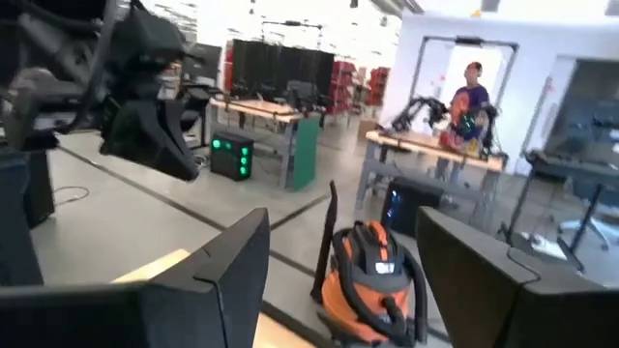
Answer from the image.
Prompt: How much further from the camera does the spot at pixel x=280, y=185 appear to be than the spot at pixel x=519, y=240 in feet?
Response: Depth difference is 2.3 feet.

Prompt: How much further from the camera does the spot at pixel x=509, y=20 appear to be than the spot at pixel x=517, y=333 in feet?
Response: Depth difference is 14.5 feet.

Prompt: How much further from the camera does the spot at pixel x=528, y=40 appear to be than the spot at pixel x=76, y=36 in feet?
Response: Depth difference is 13.7 feet.

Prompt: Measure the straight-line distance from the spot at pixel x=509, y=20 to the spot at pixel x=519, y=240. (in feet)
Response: Roughly 10.8 feet.

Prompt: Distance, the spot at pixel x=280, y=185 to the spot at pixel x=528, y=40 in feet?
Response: roughly 13.5 feet

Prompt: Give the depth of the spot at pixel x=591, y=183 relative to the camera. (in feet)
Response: The spot at pixel x=591, y=183 sits about 8.6 feet away.

